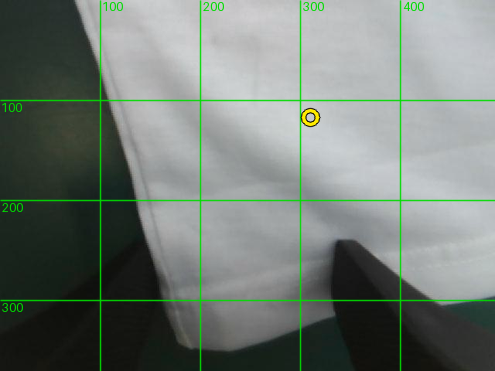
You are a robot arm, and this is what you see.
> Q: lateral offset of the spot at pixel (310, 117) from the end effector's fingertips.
17 mm to the right
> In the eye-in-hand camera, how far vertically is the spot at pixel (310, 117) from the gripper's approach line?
47 mm up
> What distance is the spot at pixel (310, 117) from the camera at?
106 mm
